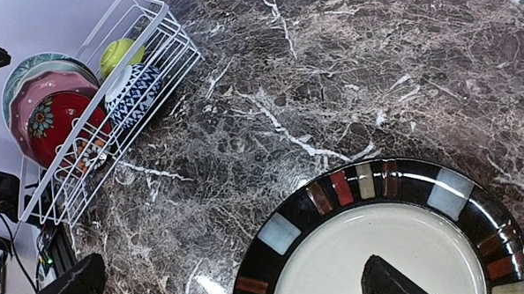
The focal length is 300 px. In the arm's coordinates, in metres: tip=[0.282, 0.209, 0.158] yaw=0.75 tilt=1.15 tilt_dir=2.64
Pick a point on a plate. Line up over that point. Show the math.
Plate: at (413, 212)
Spot straight below the gripper: (346, 284)
Offset right in the picture: about 0.057 m
Offset up in the picture: about 0.040 m
Picture right, in the arm's axes = (cos(yaw), sin(yaw)) = (cos(0.75), sin(0.75)) = (0.732, 0.682)
Picture up, in the arm's axes = (-sin(yaw), cos(yaw)) = (-0.682, 0.732)
Move = offset right * picture right + offset up * picture up = 0.057 * (0.732, 0.682) + 0.040 * (-0.682, 0.732) = (0.014, 0.068) m
Target = tip + move = (0.282, 0.209) + (0.014, 0.068) = (0.296, 0.277) m
Length of the move = sqrt(0.014^2 + 0.068^2) = 0.069 m
Lined up before the move (within 0.02 m)? 0.069 >= 0.02, so no
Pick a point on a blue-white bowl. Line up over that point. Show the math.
Blue-white bowl: at (123, 97)
Spot straight below the gripper: (346, 284)
Offset right in the picture: about -0.261 m
Offset up in the picture: about 0.263 m
Picture right, in the arm's axes = (cos(yaw), sin(yaw)) = (cos(0.75), sin(0.75)) = (0.732, 0.682)
Picture up, in the arm's axes = (-sin(yaw), cos(yaw)) = (-0.682, 0.732)
Move = offset right * picture right + offset up * picture up = -0.261 * (0.732, 0.682) + 0.263 * (-0.682, 0.732) = (-0.370, 0.015) m
Target = tip + move = (0.282, 0.209) + (-0.370, 0.015) = (-0.088, 0.224) m
Length of the move = sqrt((-0.370)^2 + 0.015^2) = 0.370 m
Lined up before the move (within 0.02 m)? 0.370 >= 0.02, so no
